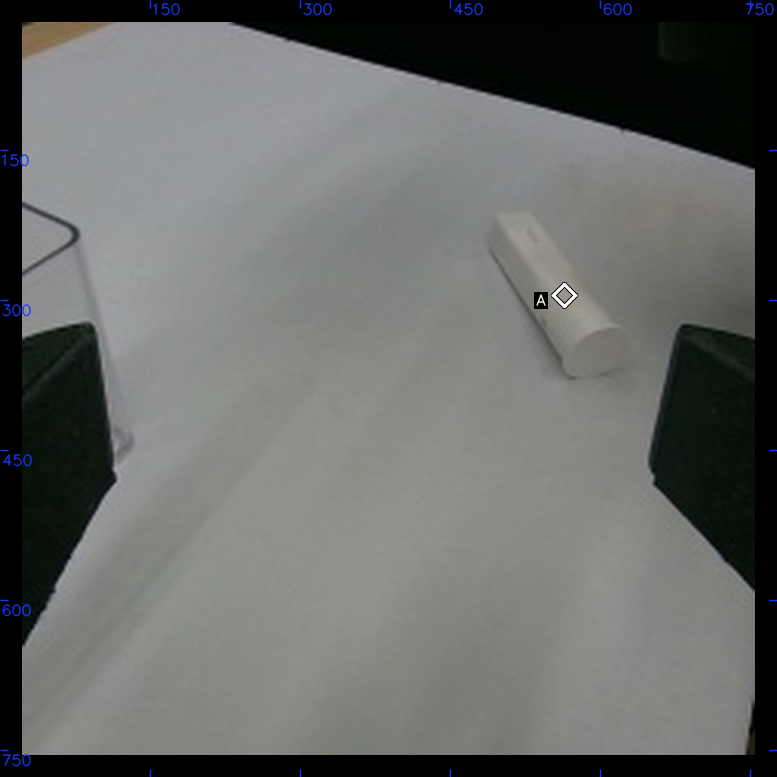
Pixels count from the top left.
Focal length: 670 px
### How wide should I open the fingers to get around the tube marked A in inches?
roughly 0.9 inches

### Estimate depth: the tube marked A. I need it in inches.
Close to 10.3 inches.

